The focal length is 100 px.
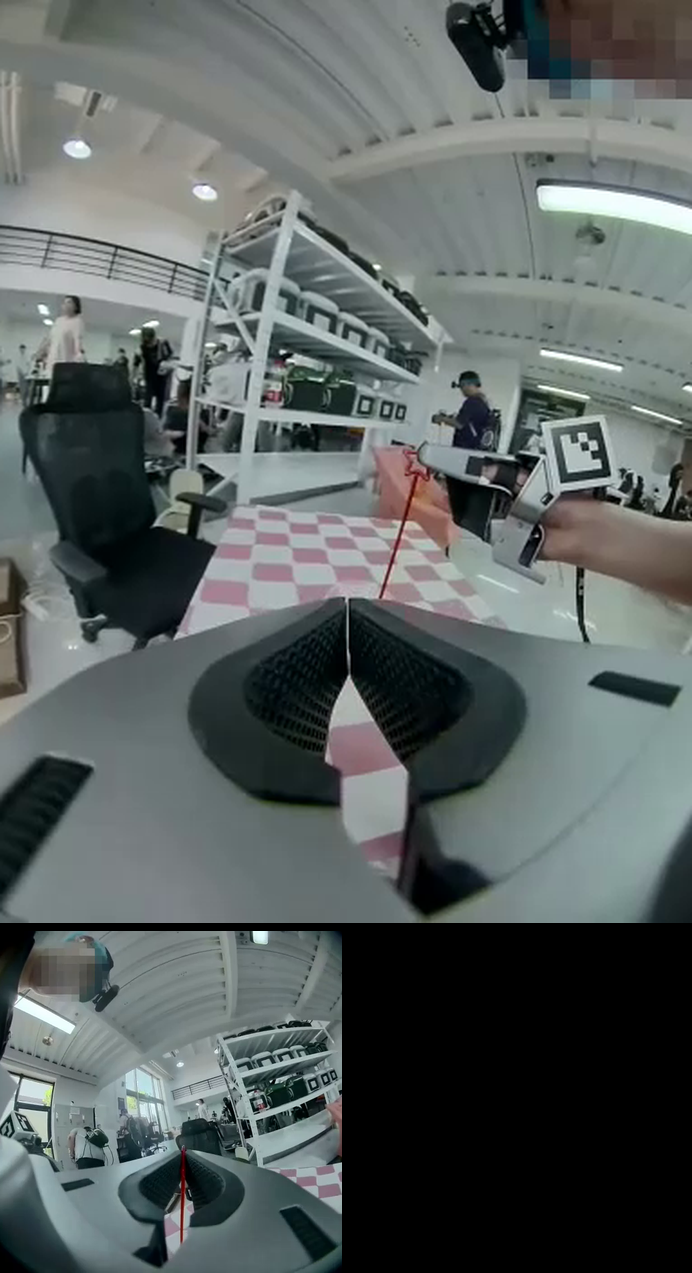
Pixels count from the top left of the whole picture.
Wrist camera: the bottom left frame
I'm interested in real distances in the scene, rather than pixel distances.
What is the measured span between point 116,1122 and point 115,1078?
1409 mm

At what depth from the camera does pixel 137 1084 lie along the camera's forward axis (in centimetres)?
542.9

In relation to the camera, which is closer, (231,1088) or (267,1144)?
(267,1144)

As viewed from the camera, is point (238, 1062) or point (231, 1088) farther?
point (231, 1088)

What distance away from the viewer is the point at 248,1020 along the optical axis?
50.20 inches

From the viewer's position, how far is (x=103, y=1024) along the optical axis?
1.239 m

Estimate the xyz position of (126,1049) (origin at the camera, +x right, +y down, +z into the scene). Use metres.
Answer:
(-1.045, -1.211, 2.108)

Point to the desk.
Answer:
(331, 1182)

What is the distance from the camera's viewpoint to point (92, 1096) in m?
2.725

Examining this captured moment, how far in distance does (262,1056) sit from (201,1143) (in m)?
1.291

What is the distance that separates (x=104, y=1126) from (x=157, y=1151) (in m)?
2.215

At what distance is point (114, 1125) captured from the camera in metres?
3.043

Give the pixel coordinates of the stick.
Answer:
(182, 1198)

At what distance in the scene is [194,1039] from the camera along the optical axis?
71.82 inches

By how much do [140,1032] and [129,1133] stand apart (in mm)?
2926

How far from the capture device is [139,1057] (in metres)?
2.186

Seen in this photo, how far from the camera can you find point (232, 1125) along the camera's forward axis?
119.01 inches

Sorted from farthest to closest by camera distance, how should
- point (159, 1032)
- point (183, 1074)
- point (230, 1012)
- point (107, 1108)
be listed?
point (183, 1074) → point (107, 1108) → point (159, 1032) → point (230, 1012)

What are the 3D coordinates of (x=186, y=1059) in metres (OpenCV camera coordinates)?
(0.980, -2.890, 6.482)
